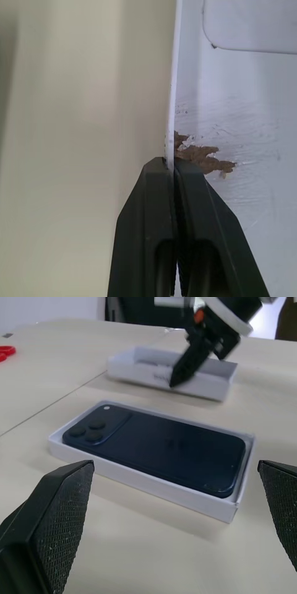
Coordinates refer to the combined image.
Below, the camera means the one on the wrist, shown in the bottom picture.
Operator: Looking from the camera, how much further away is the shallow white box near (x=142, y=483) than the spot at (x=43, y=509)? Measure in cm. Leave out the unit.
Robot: 13.2
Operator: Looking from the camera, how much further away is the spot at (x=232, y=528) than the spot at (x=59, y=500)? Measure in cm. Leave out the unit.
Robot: 10.1
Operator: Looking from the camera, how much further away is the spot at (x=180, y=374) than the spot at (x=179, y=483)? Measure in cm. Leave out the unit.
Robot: 12.4
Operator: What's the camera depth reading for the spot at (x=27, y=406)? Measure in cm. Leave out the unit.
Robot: 32.1
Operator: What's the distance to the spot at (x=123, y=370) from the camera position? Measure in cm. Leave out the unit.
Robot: 36.5
